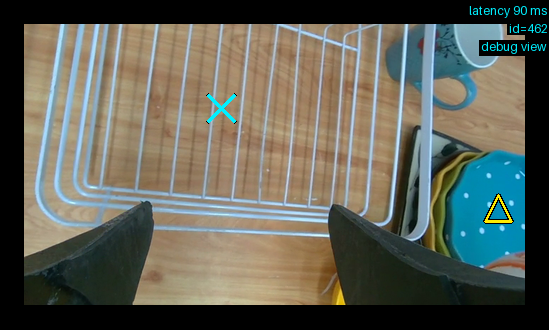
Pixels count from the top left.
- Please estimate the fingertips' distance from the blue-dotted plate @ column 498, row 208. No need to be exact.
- 0.41 metres
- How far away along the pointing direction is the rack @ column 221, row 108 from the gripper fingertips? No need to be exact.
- 0.18 metres
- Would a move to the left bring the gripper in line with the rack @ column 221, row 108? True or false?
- true
